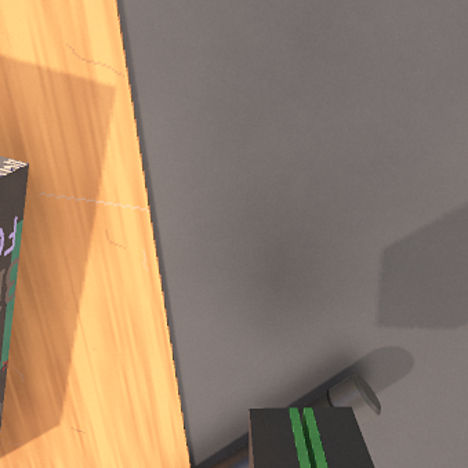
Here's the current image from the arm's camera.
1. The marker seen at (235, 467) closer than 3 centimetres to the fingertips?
No
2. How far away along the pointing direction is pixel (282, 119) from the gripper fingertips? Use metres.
Around 0.035 metres
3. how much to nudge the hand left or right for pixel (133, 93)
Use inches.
Left: 1.5 inches
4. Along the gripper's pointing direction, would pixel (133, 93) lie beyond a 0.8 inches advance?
Yes
